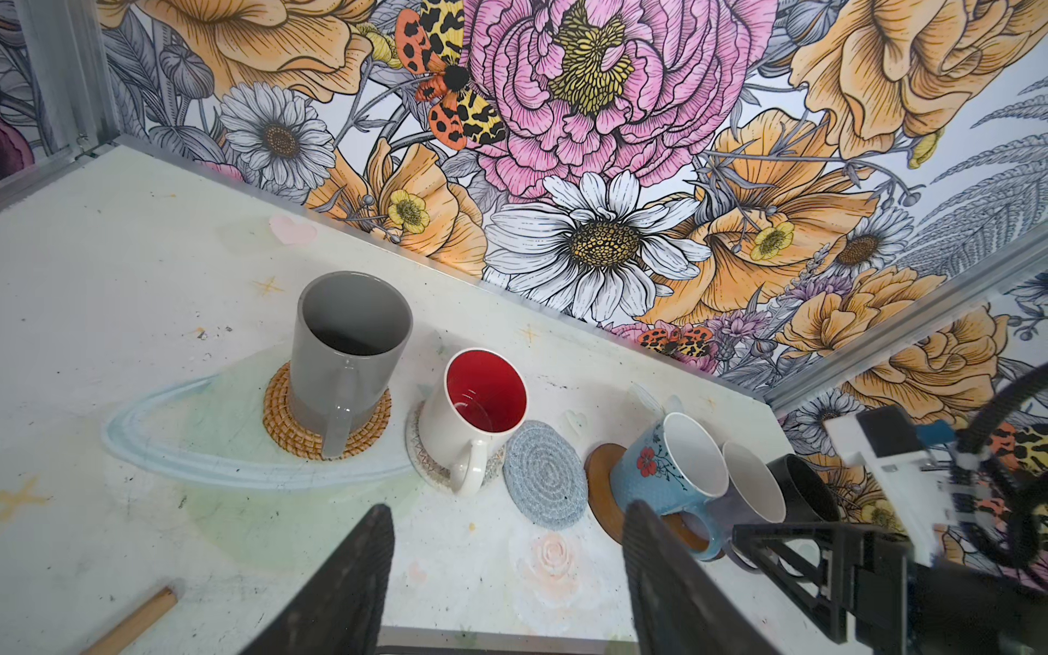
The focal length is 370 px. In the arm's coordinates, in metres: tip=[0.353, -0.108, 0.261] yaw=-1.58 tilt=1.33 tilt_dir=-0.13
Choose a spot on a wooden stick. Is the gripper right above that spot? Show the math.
Wooden stick: pixel (135, 620)
Where the gripper would land: below the picture
Error right in the picture ≈ -0.113 m
Error up in the picture ≈ 0.013 m
Picture right, in the arm's axes = (cos(yaw), sin(yaw)) = (cos(-1.58), sin(-1.58)) = (-0.009, -1.000)
Picture up, in the arm's axes = (-sin(yaw), cos(yaw)) = (1.000, -0.009)
Move = error right × picture right + error up × picture up = -0.113 × (-0.009, -1.000) + 0.013 × (1.000, -0.009) = (0.014, 0.113) m
Target = tip + move = (0.353, -0.108) + (0.014, 0.113) = (0.367, 0.005) m
Distance to move = √(0.014² + 0.113²) = 0.114 m
Lined up (within 0.02 m)? 0.114 ≥ 0.02, so no
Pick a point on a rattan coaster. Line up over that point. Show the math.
Rattan coaster: pixel (285, 418)
Where the gripper would land: below the picture
Error right in the picture ≈ -0.089 m
Error up in the picture ≈ 0.145 m
Picture right, in the arm's axes = (cos(yaw), sin(yaw)) = (cos(-1.58), sin(-1.58)) = (-0.009, -1.000)
Picture up, in the arm's axes = (-sin(yaw), cos(yaw)) = (1.000, -0.009)
Move = error right × picture right + error up × picture up = -0.089 × (-0.009, -1.000) + 0.145 × (1.000, -0.009) = (0.146, 0.088) m
Target = tip + move = (0.353, -0.108) + (0.146, 0.088) = (0.499, -0.020) m
Distance to move = √(0.146² + 0.088²) = 0.170 m
Lined up already (within 0.02 m)? 0.170 ≥ 0.02, so no
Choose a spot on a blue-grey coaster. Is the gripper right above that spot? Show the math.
Blue-grey coaster: pixel (544, 481)
Where the gripper would land: below the picture
Error right in the picture ≈ 0.168 m
Error up in the picture ≈ 0.147 m
Picture right, in the arm's axes = (cos(yaw), sin(yaw)) = (cos(-1.58), sin(-1.58)) = (-0.009, -1.000)
Picture up, in the arm's axes = (-sin(yaw), cos(yaw)) = (1.000, -0.009)
Move = error right × picture right + error up × picture up = 0.168 × (-0.009, -1.000) + 0.147 × (1.000, -0.009) = (0.145, -0.169) m
Target = tip + move = (0.353, -0.108) + (0.145, -0.169) = (0.498, -0.277) m
Distance to move = √(0.145² + (-0.169)²) = 0.223 m
Lined up (within 0.02 m)? 0.223 ≥ 0.02, so no
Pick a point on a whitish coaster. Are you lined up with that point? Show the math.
Whitish coaster: pixel (421, 459)
Where the gripper would land: below the picture
Error right in the picture ≈ 0.033 m
Error up in the picture ≈ 0.139 m
Picture right, in the arm's axes = (cos(yaw), sin(yaw)) = (cos(-1.58), sin(-1.58)) = (-0.009, -1.000)
Picture up, in the arm's axes = (-sin(yaw), cos(yaw)) = (1.000, -0.009)
Move = error right × picture right + error up × picture up = 0.033 × (-0.009, -1.000) + 0.139 × (1.000, -0.009) = (0.139, -0.034) m
Target = tip + move = (0.353, -0.108) + (0.139, -0.034) = (0.492, -0.142) m
Distance to move = √(0.139² + (-0.034)²) = 0.143 m
Lined up (within 0.02 m)? 0.143 ≥ 0.02, so no
